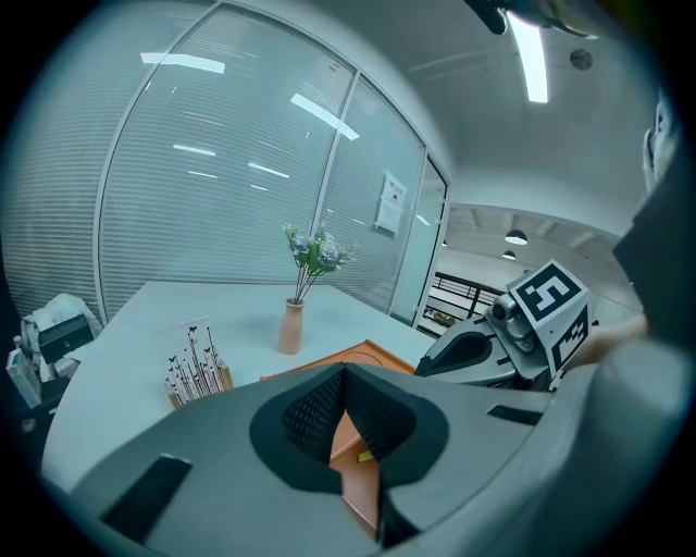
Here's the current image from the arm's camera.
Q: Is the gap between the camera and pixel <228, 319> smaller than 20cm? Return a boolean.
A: False
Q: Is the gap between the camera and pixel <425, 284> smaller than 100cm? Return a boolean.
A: False
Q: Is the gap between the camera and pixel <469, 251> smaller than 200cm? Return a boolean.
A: False
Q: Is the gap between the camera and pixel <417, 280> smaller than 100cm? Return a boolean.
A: False
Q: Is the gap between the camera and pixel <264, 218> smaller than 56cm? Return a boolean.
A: False
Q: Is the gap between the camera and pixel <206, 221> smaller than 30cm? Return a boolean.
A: False
